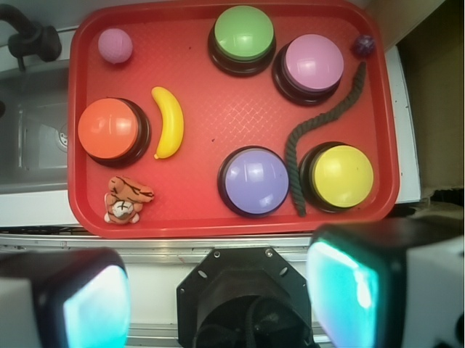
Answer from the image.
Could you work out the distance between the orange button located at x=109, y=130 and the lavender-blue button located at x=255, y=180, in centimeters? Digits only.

17.6

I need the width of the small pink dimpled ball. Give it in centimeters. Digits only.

4.2

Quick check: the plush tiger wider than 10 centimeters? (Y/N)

N

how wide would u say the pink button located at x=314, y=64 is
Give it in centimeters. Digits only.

7.1

